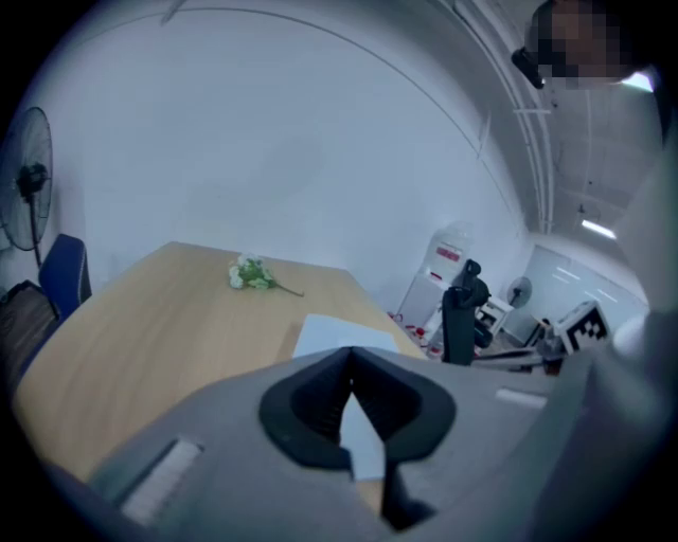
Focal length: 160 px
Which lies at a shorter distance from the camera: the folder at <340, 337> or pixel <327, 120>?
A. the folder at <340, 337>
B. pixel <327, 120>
A
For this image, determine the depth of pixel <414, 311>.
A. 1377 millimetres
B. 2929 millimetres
A
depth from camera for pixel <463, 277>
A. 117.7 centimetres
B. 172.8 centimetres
B
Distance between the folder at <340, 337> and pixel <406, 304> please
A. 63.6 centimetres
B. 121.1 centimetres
B
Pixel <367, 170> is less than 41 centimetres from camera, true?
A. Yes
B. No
B
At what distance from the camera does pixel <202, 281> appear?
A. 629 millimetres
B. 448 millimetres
B
